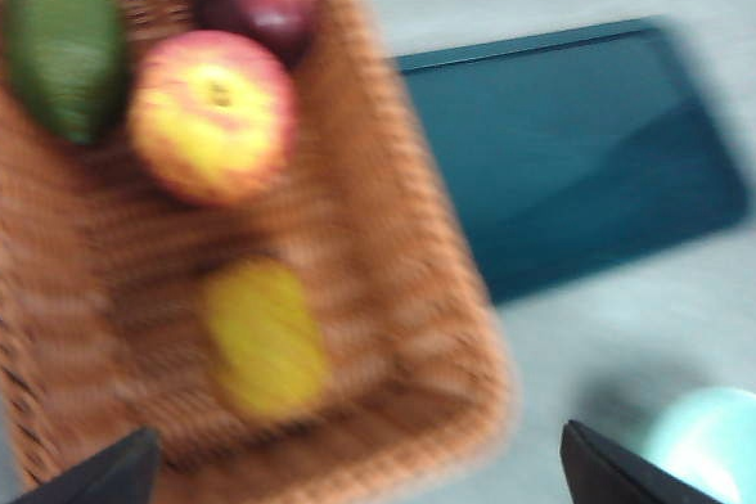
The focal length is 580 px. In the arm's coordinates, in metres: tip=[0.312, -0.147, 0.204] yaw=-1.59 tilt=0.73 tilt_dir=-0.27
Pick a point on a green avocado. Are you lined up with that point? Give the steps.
Green avocado: at (64, 36)
Spot straight below the gripper: (301, 473)
Gap right in the image ≈ -0.107 m
Gap up in the image ≈ 0.176 m
Image right, in the arm's axes = (cos(yaw), sin(yaw)) = (cos(-1.59), sin(-1.59)) = (-0.019, -1.000)
Image up, in the arm's axes = (-sin(yaw), cos(yaw)) = (1.000, -0.019)
Move = gap right × image right + gap up × image up = -0.107 × (-0.019, -1.000) + 0.176 × (1.000, -0.019) = (0.178, 0.104) m
New position = tip + move = (0.312, -0.147) + (0.178, 0.104) = (0.490, -0.043) m
Distance to move = √(0.178² + 0.104²) = 0.206 m
Lined up (within 0.02 m)? 0.206 ≥ 0.02, so no
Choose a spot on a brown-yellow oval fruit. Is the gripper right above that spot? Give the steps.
Brown-yellow oval fruit: at (270, 363)
Spot straight below the gripper: (301, 473)
Gap right in the image ≈ -0.014 m
Gap up in the image ≈ 0.044 m
Image right, in the arm's axes = (cos(yaw), sin(yaw)) = (cos(-1.59), sin(-1.59)) = (-0.019, -1.000)
Image up, in the arm's axes = (-sin(yaw), cos(yaw)) = (1.000, -0.019)
Move = gap right × image right + gap up × image up = -0.014 × (-0.019, -1.000) + 0.044 × (1.000, -0.019) = (0.044, 0.013) m
New position = tip + move = (0.312, -0.147) + (0.044, 0.013) = (0.356, -0.134) m
Distance to move = √(0.044² + 0.013²) = 0.046 m
Lined up (within 0.02 m)? 0.046 ≥ 0.02, so no
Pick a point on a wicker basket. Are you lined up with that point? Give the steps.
Wicker basket: at (88, 260)
Spot straight below the gripper: (301, 473)
Gap right in the image ≈ -0.100 m
Gap up in the image ≈ 0.098 m
Image right, in the arm's axes = (cos(yaw), sin(yaw)) = (cos(-1.59), sin(-1.59)) = (-0.019, -1.000)
Image up, in the arm's axes = (-sin(yaw), cos(yaw)) = (1.000, -0.019)
Move = gap right × image right + gap up × image up = -0.100 × (-0.019, -1.000) + 0.098 × (1.000, -0.019) = (0.100, 0.098) m
New position = tip + move = (0.312, -0.147) + (0.100, 0.098) = (0.412, -0.049) m
Distance to move = √(0.100² + 0.098²) = 0.140 m
Lined up (within 0.02 m)? 0.140 ≥ 0.02, so no
